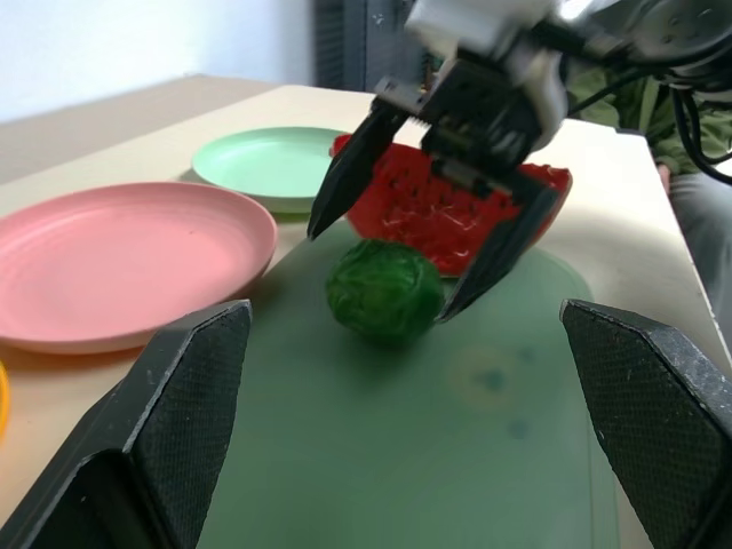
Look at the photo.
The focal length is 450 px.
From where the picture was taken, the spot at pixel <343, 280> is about 0.233 m away.
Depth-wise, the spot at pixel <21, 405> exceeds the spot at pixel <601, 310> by 0.121 m.
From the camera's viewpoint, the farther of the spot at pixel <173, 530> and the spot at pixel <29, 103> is the spot at pixel <29, 103>.
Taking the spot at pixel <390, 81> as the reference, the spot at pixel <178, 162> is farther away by 0.252 m.
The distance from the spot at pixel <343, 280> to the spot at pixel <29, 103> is 0.654 m.
